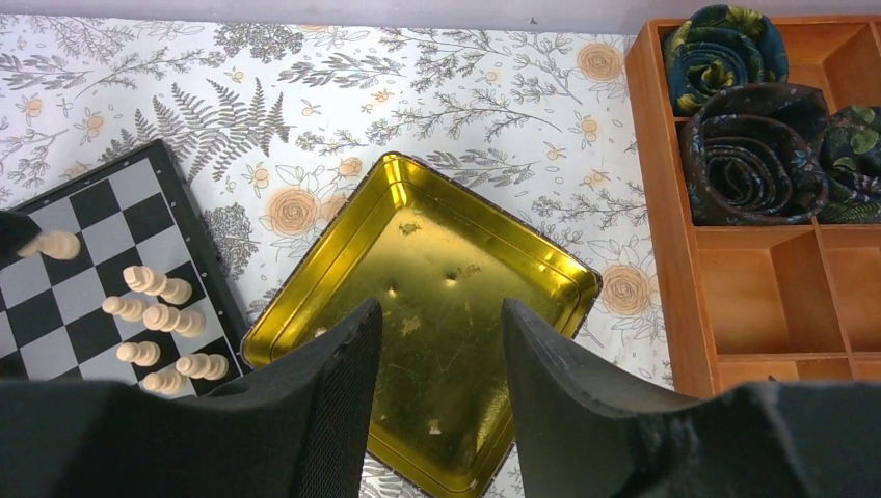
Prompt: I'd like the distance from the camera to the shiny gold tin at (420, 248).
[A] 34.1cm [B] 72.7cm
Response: A

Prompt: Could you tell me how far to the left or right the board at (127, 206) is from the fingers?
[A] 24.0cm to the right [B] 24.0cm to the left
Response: B

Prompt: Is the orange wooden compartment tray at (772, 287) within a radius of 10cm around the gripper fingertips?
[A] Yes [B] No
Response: B

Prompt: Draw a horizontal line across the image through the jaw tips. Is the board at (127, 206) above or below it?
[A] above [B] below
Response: A

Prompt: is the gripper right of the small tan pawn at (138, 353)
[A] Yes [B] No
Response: A

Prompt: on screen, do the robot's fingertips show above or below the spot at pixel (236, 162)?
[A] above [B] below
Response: B

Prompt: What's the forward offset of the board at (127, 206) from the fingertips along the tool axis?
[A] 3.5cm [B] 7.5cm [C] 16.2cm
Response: C

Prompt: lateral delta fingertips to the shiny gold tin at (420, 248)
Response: 1.8cm to the left

